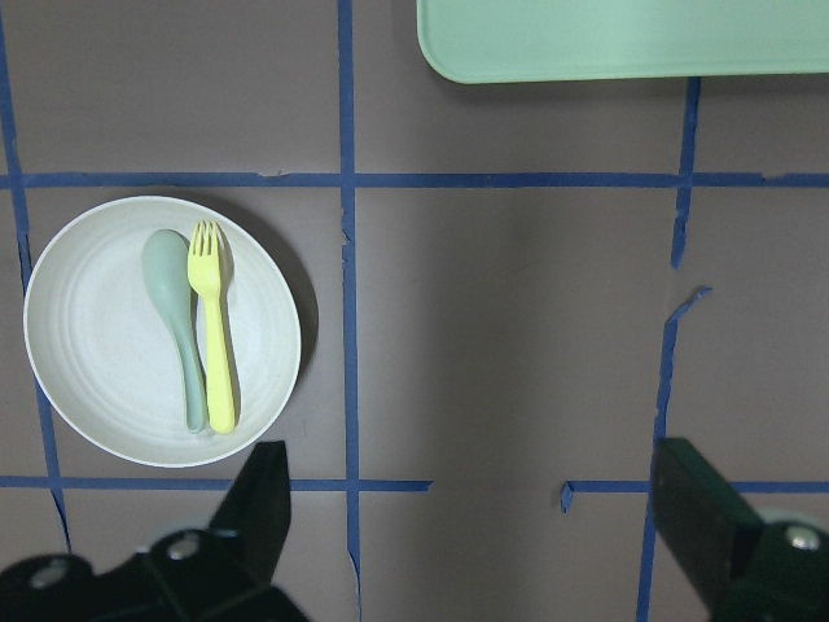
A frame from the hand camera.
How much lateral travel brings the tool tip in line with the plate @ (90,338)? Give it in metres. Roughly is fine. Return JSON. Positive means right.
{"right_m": -0.27}
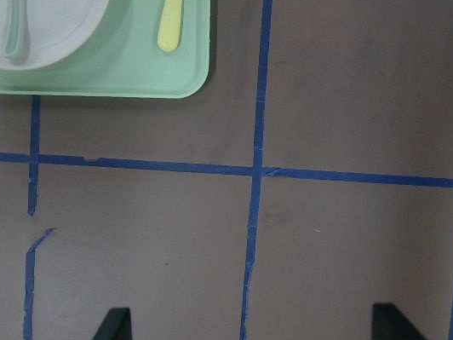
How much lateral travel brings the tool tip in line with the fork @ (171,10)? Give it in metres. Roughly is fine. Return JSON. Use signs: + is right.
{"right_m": -0.07}
